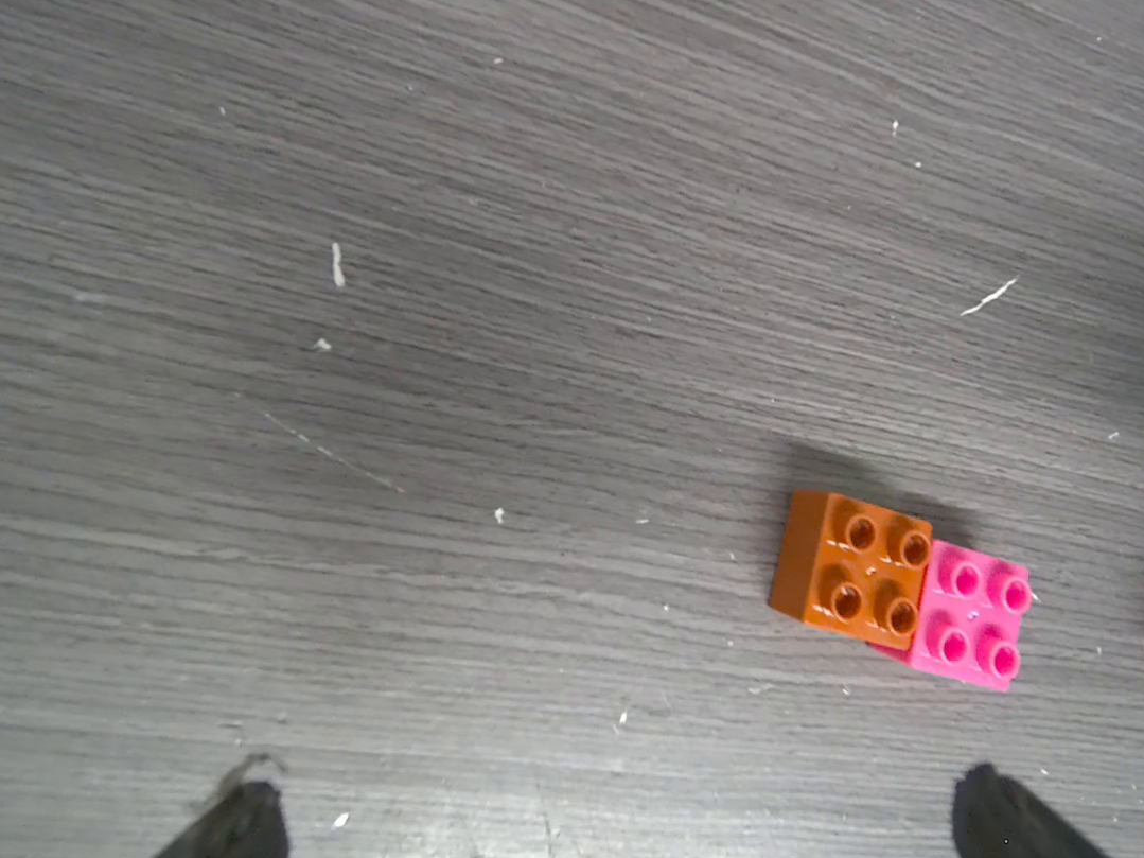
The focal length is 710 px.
> Would moving the orange brick at (851, 557) left or right bring it to the horizontal centre of the image?
Left.
> Does the orange brick at (851, 557) span less than 0.059m in width?
Yes.
